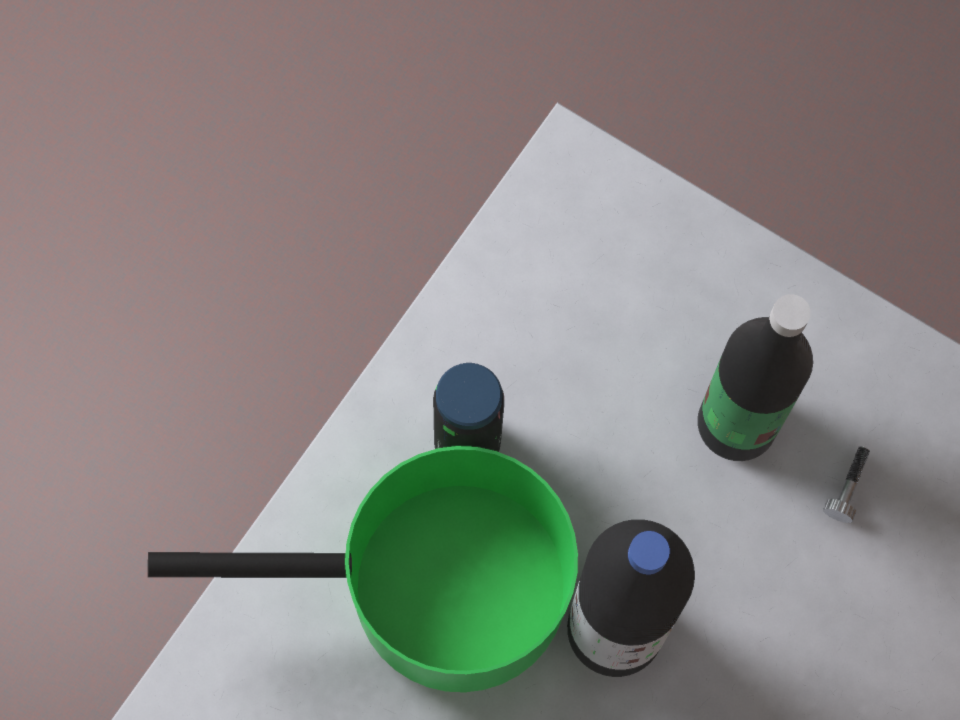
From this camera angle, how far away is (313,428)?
8.454 ft

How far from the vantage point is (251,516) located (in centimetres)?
253.6

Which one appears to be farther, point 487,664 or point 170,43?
point 170,43

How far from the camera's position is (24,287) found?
2.635 m

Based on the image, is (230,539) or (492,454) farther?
(230,539)

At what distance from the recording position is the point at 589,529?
69.80 inches

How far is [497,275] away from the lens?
1.853 m

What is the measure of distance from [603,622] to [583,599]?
3.0cm

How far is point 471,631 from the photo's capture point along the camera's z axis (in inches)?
68.35

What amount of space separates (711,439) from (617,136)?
1.026m

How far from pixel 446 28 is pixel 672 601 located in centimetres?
145.4

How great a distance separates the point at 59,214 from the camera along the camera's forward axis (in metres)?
2.671

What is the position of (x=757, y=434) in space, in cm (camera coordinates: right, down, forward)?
(24.8, 6.7, 171.4)

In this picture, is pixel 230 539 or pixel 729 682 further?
pixel 230 539

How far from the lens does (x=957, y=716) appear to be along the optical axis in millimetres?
1723

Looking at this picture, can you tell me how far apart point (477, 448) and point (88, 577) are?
3.266ft

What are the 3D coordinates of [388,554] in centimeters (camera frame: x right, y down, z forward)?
(-8.4, 17.8, 175.8)
